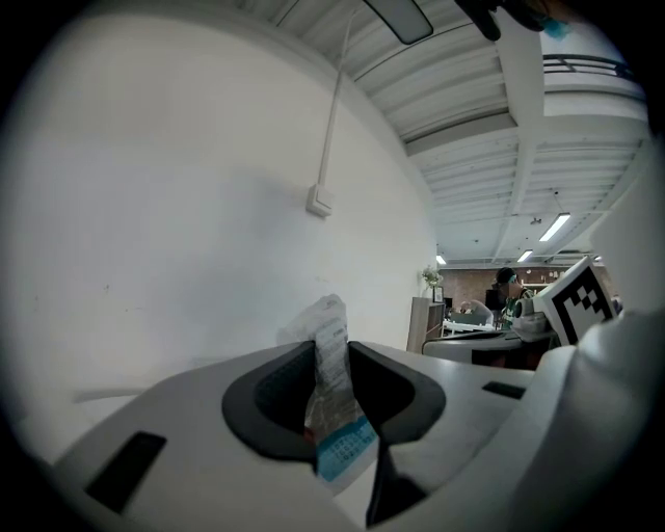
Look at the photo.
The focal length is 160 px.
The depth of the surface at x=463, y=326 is 276.5 centimeters.
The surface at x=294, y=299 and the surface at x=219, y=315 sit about 21.2 centimeters from each other.
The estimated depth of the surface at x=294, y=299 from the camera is 46.5 centimeters.
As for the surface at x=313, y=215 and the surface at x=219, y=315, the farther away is the surface at x=313, y=215.
